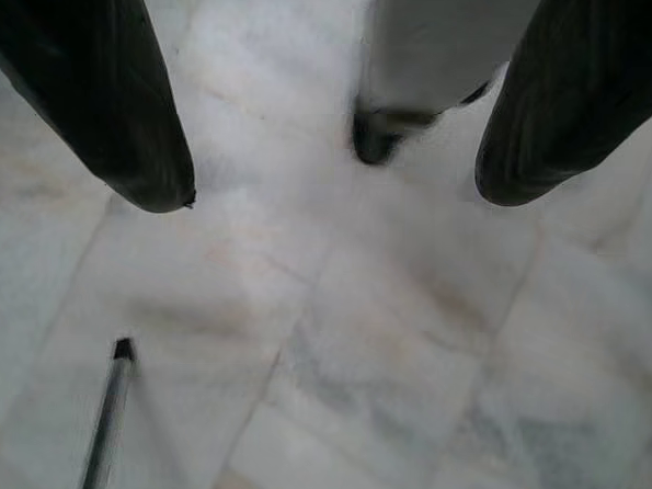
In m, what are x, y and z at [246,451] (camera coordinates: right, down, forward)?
(-0.109, 0.282, 0.590)

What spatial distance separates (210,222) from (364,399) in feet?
1.046

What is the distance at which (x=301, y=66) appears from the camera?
0.570 m

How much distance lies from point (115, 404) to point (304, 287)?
0.879 ft

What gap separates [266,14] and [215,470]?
0.618 meters

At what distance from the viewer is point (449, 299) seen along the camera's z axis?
1.946 ft

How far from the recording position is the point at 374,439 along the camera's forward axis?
59.3 centimetres

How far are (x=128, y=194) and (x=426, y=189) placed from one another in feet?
1.751

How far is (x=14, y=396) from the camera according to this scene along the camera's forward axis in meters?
0.587

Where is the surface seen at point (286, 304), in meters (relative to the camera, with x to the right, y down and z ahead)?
(-0.054, 0.080, 0.590)

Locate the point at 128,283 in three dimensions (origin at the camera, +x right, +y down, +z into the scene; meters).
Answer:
(-0.269, 0.052, 0.586)

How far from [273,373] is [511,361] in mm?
324

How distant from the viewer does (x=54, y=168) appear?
0.582 metres

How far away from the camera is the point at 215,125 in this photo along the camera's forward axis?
575 millimetres

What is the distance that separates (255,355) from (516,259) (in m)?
0.378

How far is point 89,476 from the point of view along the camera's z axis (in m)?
0.421

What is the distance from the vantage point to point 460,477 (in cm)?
59.4

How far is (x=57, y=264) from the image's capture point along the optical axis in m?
0.586
